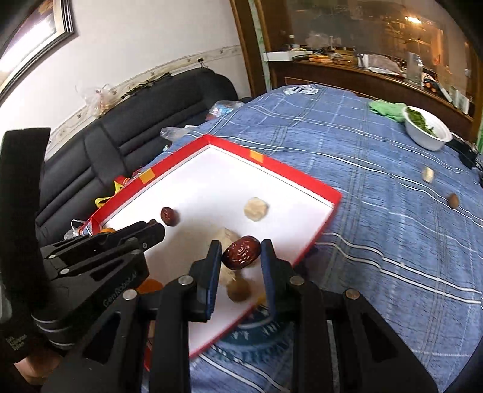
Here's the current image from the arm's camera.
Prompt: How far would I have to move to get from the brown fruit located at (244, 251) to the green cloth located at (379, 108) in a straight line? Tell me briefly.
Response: Roughly 539 millimeters in a straight line.

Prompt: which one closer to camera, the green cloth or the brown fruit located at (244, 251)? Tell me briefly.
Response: The brown fruit, it seems.

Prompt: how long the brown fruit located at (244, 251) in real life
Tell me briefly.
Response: Around 27 millimeters long.

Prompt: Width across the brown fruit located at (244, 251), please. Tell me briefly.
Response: About 18 millimeters, judging by the image.

